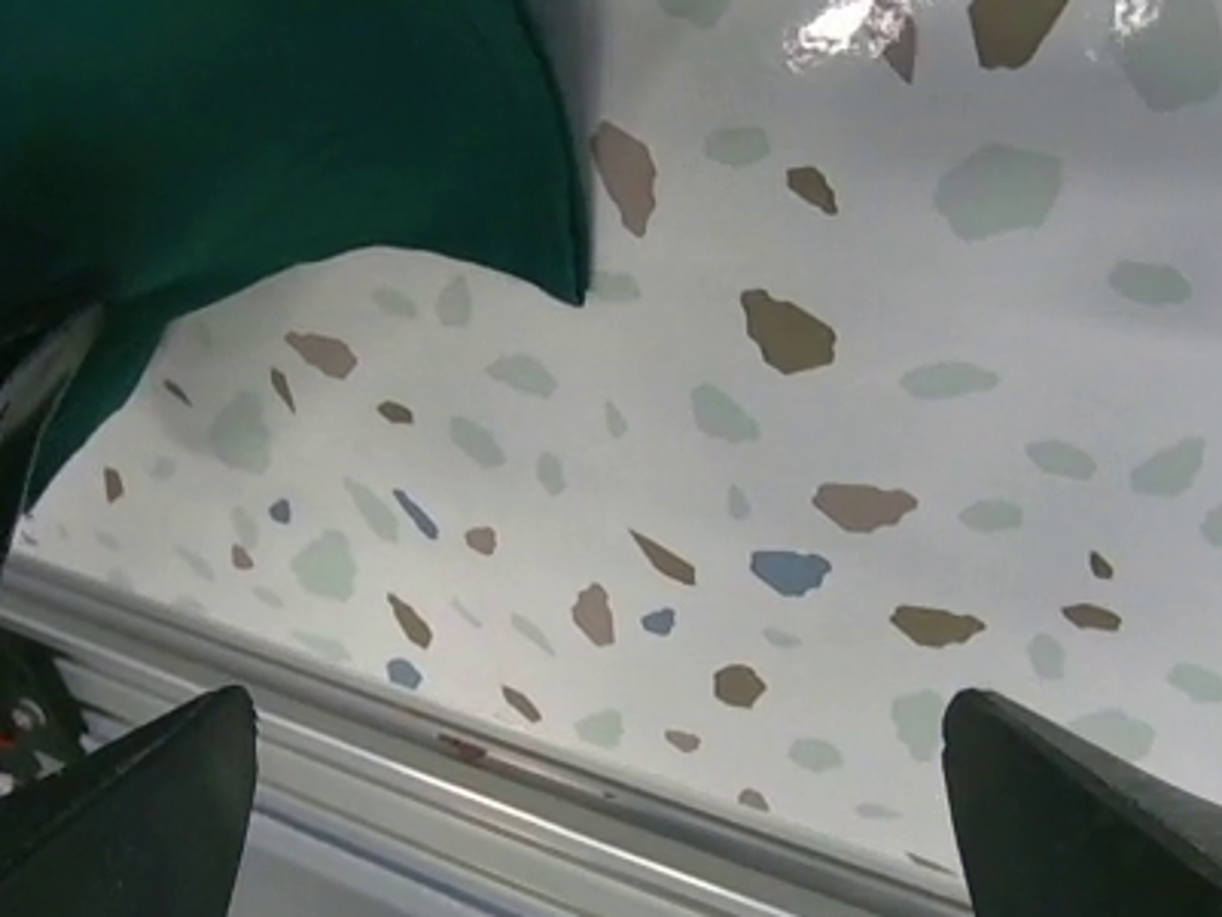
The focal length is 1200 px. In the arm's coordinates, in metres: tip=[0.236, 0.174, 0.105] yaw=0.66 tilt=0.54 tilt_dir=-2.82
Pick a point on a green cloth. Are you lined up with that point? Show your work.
Green cloth: pixel (202, 53)
Spot straight below the gripper: (872, 360)
Offset right in the image ≈ -0.123 m
Offset up in the image ≈ 0.042 m
Image right, in the arm's axes = (cos(yaw), sin(yaw)) = (cos(0.66), sin(0.66)) = (0.790, 0.613)
Image up, in the arm's axes = (-sin(yaw), cos(yaw)) = (-0.613, 0.790)
Move = offset right × image right + offset up × image up = -0.123 × (0.790, 0.613) + 0.042 × (-0.613, 0.790) = (-0.123, -0.042) m
Goal = tip + move = (0.236, 0.174) + (-0.123, -0.042) = (0.113, 0.132) m
Length of the move = √((-0.123)² + (-0.042)²) = 0.130 m
Lined up (within 0.02 m)? 0.130 ≥ 0.02, so no
